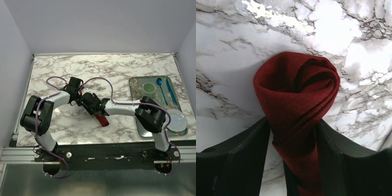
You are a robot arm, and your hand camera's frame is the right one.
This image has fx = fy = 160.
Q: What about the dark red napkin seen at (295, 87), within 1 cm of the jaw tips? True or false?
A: False.
